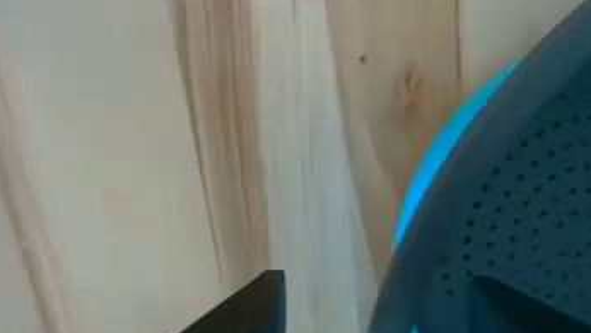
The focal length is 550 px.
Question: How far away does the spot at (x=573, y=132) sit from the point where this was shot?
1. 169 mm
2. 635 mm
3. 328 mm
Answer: 1

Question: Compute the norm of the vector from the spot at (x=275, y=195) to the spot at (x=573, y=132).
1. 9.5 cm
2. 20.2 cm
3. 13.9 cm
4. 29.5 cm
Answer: 1

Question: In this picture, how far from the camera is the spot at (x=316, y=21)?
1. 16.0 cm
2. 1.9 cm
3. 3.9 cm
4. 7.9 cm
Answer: 1

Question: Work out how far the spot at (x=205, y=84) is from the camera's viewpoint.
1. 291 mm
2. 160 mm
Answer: 2

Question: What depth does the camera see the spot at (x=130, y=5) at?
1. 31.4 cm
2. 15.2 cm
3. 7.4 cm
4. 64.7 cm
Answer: 2

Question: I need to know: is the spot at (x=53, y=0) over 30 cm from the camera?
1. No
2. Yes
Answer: 1

